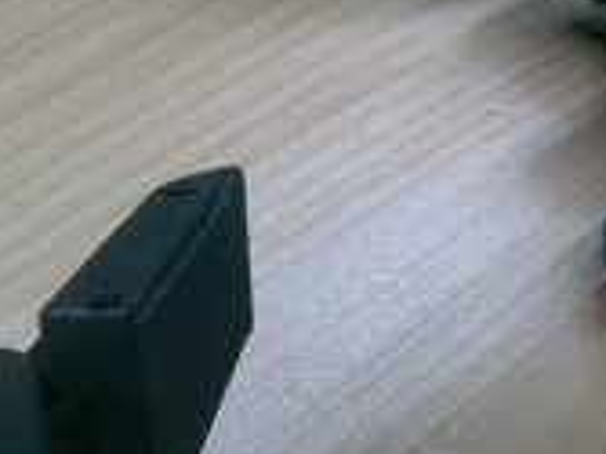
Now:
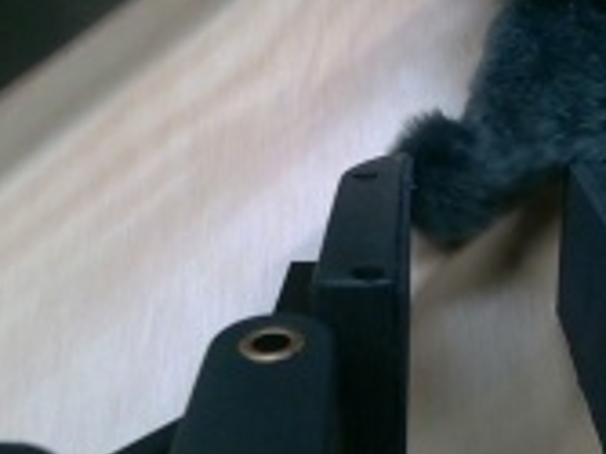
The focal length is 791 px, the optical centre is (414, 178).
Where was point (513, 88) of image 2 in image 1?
moved
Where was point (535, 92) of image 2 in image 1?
moved
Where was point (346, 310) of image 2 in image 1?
on the gripper
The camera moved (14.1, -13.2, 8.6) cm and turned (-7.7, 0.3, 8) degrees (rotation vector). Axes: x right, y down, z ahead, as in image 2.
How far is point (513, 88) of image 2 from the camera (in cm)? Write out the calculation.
In image 1: it moved, so can't triangulate
Depth by eye ≈ 10.0 cm
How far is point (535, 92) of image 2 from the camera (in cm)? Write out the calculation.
In image 1: it moved, so can't triangulate
Depth by eye ≈ 9.9 cm
